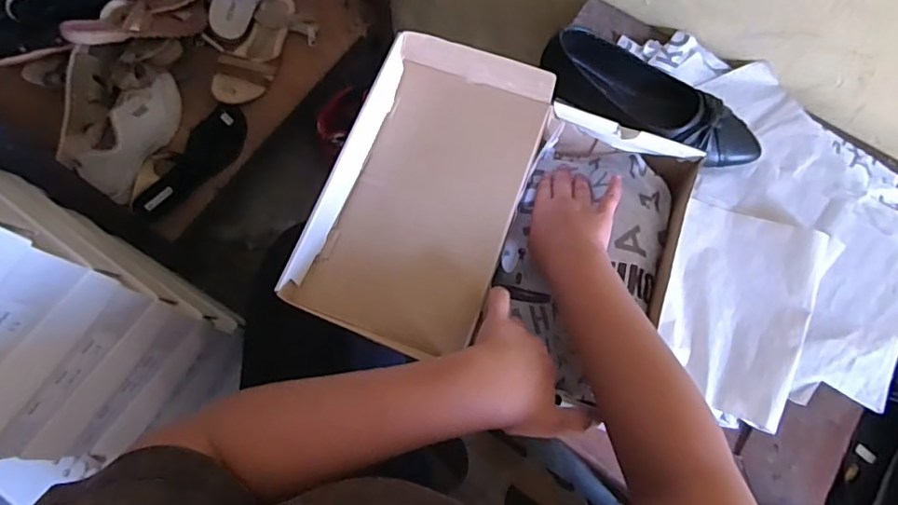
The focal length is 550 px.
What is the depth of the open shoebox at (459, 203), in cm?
54.3
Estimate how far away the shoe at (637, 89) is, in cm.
61.1
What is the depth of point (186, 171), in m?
0.879
